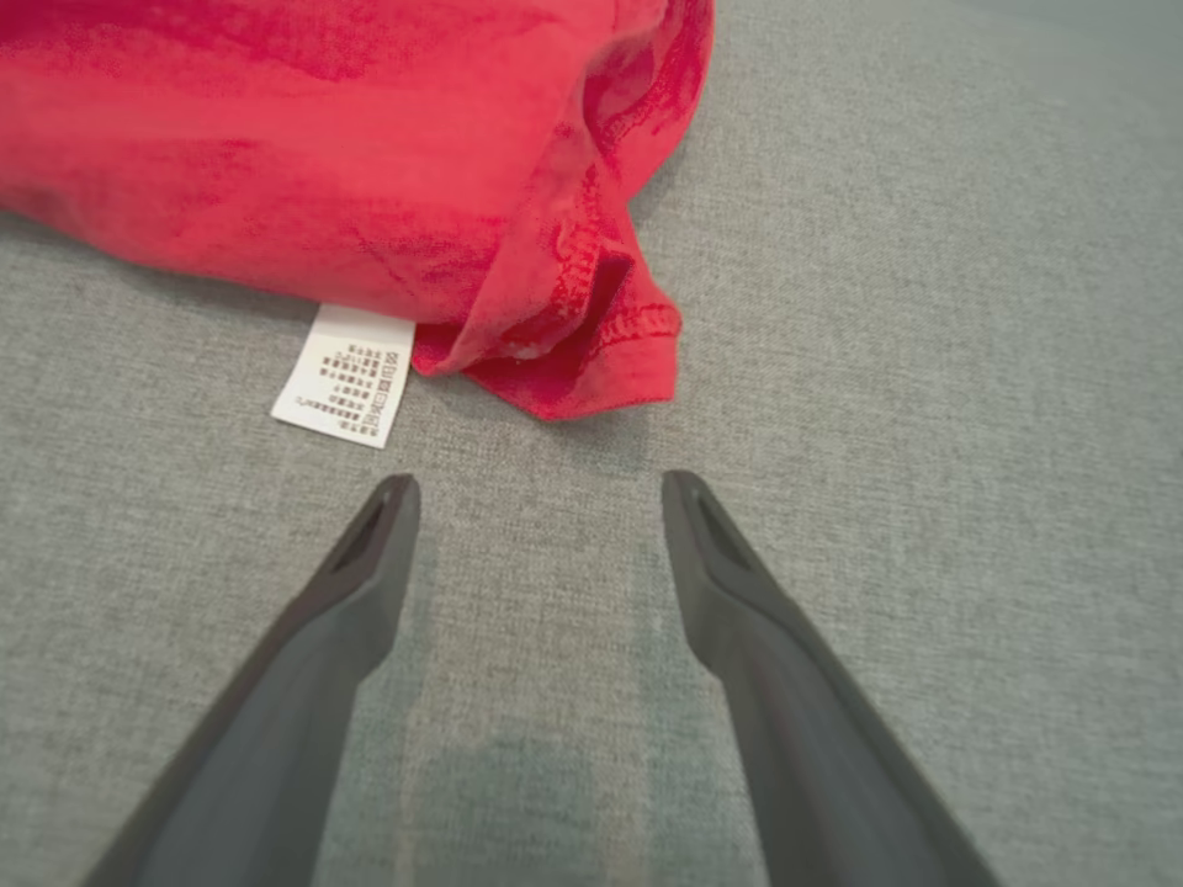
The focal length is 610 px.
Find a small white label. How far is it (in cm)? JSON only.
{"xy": [338, 398], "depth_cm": 13.8}
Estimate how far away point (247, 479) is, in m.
0.131
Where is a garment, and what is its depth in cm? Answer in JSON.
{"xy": [382, 155], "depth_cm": 12.7}
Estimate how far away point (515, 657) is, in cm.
12.1
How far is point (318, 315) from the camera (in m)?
0.146
